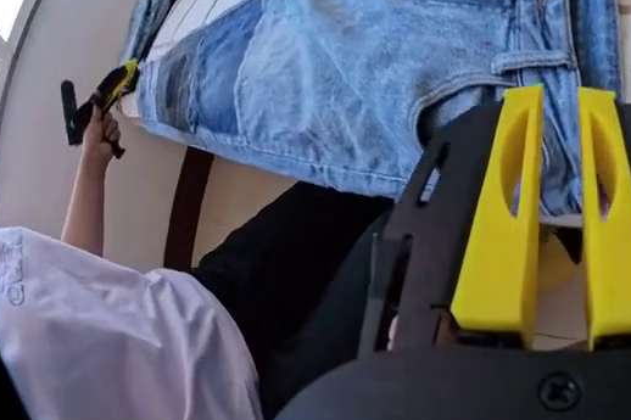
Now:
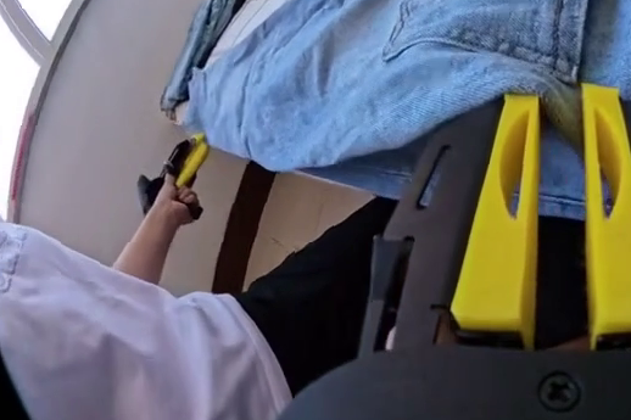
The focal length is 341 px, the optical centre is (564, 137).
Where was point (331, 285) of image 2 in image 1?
[268, 256]
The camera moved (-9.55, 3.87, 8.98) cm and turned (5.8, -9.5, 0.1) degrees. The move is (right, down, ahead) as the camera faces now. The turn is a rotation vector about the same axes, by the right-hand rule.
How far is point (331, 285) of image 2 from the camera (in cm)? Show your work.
Match in image 1: (268, 256)
Lens distortion: too large to triangulate
Estimated depth: about 39.6 cm
